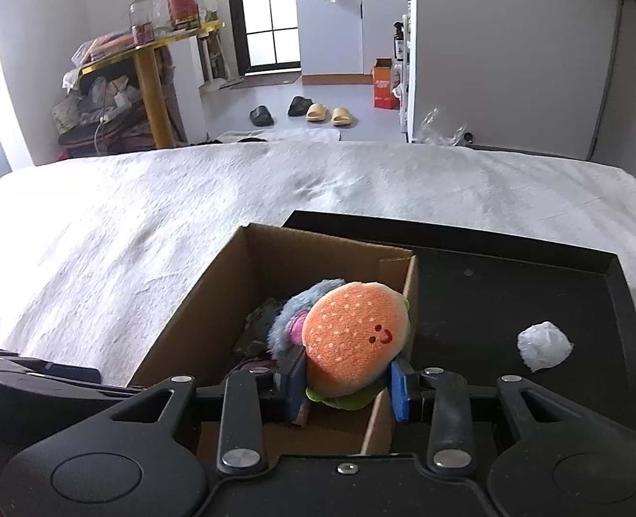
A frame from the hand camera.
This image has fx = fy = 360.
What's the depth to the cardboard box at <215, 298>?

261 millimeters.

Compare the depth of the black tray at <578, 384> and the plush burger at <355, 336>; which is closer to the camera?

Pretty sure it's the plush burger.

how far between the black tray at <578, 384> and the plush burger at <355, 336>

About 253 millimeters, straight-line.

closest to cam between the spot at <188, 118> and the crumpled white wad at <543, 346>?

The crumpled white wad at <543, 346> is closer.

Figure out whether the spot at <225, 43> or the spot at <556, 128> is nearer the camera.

That would be the spot at <556, 128>.

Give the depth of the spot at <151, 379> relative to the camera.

Somewhere near 197 millimeters.

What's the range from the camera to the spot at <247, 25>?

Close to 2518 millimeters.

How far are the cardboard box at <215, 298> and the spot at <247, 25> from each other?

I'd say 3053 millimeters.

